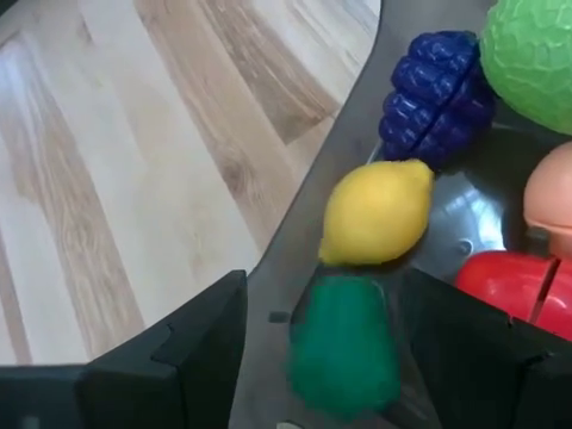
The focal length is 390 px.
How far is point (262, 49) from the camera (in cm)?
25.4
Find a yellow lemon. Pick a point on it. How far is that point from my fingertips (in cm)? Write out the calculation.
Where the fingertips would meet: pixel (324, 281), depth ≈ 10.9 cm
Yellow lemon: pixel (379, 201), depth ≈ 16.3 cm
Forward = object depth - fingertip depth = 16.3 - 10.9 = 5.4 cm
Right of the fingertips ≈ 2.8 cm
Down from the fingertips ≈ -2.4 cm
Straight-line distance = √(forward² + right² + down²) = √(5.4² + 2.8² + (-2.4)²) = 6.5 cm
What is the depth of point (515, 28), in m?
0.128
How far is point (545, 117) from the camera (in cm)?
13.6
